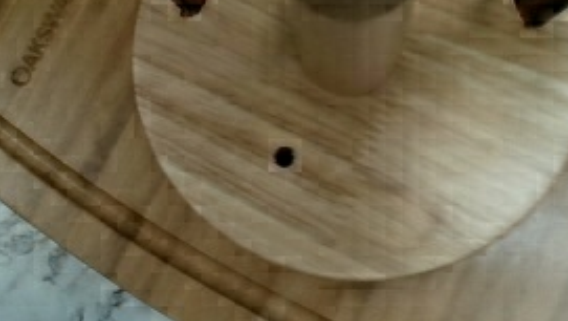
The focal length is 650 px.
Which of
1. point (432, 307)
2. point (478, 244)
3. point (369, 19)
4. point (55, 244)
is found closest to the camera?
point (369, 19)

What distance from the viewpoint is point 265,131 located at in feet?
0.667

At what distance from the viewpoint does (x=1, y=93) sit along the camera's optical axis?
0.238 metres

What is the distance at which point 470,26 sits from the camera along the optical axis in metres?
0.204

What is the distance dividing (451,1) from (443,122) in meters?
0.039

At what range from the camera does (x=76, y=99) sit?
0.235 m

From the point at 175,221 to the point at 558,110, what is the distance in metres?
0.128

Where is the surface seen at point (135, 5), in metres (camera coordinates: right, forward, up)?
(-0.056, 0.239, 0.059)

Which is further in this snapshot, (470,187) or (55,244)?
(55,244)

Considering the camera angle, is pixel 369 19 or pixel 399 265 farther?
pixel 399 265

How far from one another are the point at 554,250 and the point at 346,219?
0.232ft

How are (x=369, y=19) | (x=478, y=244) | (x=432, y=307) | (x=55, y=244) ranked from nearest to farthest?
1. (x=369, y=19)
2. (x=478, y=244)
3. (x=432, y=307)
4. (x=55, y=244)

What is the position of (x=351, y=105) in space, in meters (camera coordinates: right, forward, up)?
(0.021, 0.203, 0.017)

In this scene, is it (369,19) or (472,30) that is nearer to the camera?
(369,19)

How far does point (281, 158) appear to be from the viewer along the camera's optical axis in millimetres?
202

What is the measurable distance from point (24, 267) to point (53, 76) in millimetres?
75

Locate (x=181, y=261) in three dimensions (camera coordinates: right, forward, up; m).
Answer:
(-0.036, 0.224, -0.035)

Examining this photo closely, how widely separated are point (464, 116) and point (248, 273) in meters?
0.087

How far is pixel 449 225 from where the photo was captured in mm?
196

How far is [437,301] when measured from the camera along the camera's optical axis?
0.216 meters

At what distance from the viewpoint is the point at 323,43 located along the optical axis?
0.157 meters

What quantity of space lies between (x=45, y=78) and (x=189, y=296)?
98 millimetres

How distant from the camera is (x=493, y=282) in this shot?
0.216 m
